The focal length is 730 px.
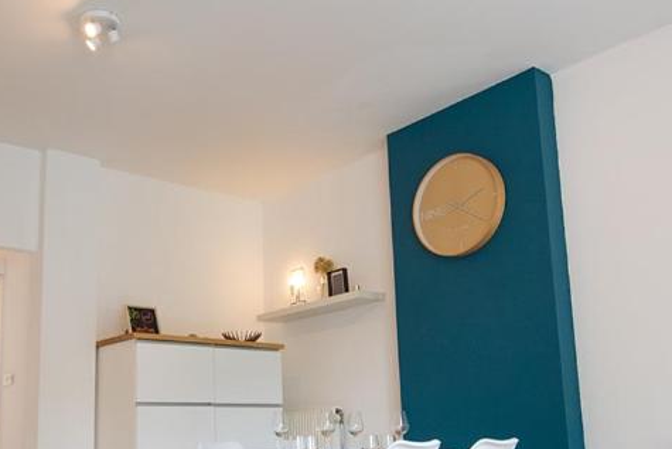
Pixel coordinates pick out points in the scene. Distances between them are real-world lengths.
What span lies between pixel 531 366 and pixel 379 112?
1.81 metres

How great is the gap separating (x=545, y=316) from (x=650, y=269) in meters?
0.53

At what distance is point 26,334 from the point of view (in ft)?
15.6

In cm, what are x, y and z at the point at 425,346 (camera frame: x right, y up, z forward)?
(53, -76, 461)

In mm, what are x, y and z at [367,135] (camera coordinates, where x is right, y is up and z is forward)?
(183, 579, 5161)

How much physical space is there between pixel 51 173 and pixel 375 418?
9.13 feet

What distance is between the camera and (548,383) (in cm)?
397

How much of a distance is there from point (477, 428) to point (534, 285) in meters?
0.85

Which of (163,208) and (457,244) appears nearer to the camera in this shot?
(457,244)

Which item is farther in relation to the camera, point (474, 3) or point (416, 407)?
point (416, 407)

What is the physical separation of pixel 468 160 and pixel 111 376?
2626mm

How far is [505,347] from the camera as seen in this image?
4.20 metres

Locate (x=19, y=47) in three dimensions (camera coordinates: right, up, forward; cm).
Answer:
(-164, 91, 374)

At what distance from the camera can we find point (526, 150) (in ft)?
14.2

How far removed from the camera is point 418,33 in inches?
157

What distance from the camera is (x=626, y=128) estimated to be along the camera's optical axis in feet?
13.7

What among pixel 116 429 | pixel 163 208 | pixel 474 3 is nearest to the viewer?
pixel 474 3

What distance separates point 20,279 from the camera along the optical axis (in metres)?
4.93

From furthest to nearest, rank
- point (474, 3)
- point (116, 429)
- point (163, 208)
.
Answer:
point (163, 208) → point (116, 429) → point (474, 3)

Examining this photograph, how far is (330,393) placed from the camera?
531cm

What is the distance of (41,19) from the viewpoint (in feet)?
11.6

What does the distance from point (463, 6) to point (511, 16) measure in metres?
0.27

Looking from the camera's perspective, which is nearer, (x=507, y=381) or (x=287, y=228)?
(x=507, y=381)
